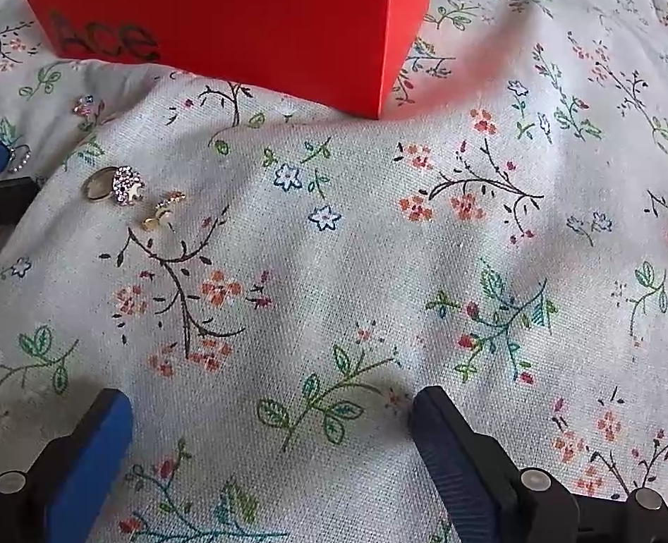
Along the camera's viewing axis, pixel (x=559, y=388) is 123 mm out.
Along the camera's viewing axis, pixel (x=129, y=485) is 94 mm out.
Along the camera's viewing axis, pixel (x=21, y=299) is 114 mm out.
Along the camera's viewing axis, pixel (x=582, y=51) is 192 mm out.
Along the camera's viewing axis, pixel (x=203, y=530) is 92 mm out.
